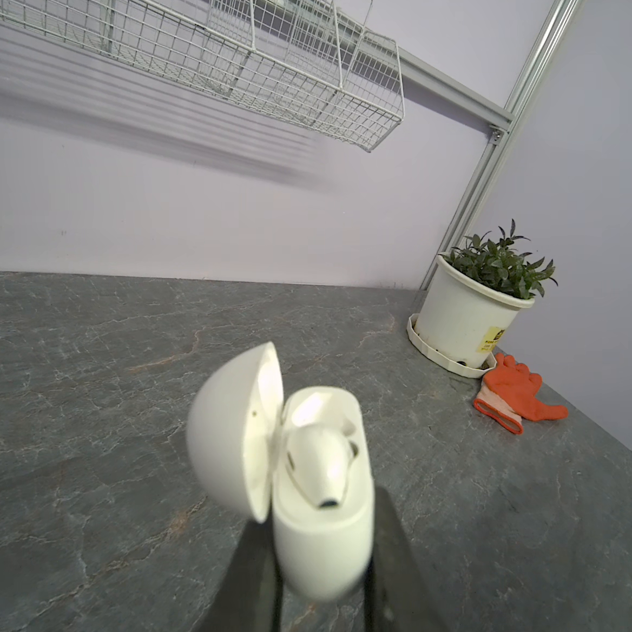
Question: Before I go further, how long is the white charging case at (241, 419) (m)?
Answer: 0.047

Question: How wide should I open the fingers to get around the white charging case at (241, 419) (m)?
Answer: 0.033

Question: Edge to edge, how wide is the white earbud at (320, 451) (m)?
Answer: 0.013

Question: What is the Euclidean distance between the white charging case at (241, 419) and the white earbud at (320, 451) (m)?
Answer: 0.017

